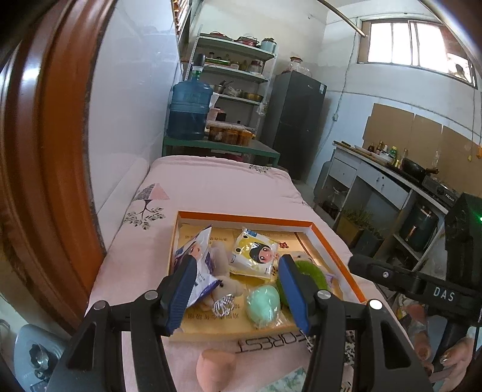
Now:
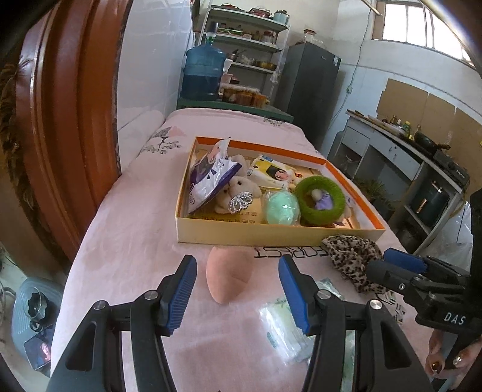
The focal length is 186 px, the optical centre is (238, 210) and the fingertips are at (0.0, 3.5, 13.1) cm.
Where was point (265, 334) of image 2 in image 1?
out of view
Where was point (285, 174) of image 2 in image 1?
[269, 252]
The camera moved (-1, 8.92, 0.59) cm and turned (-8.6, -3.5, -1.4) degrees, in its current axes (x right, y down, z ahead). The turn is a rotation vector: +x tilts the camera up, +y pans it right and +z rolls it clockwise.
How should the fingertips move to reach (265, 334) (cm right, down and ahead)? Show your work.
Match in image 1: out of view, so can't triangulate
Depth by eye ≈ 12.4 cm
Right of the camera ≈ 2.1 cm
Down from the camera ≈ 9.9 cm
From the fingertips = (right, down, depth) - fingertips = (2.1, 9.9, 12.4) - (0.0, 3.5, 13.1) = (2.1, 6.4, -0.7) cm
Between the fingers? no
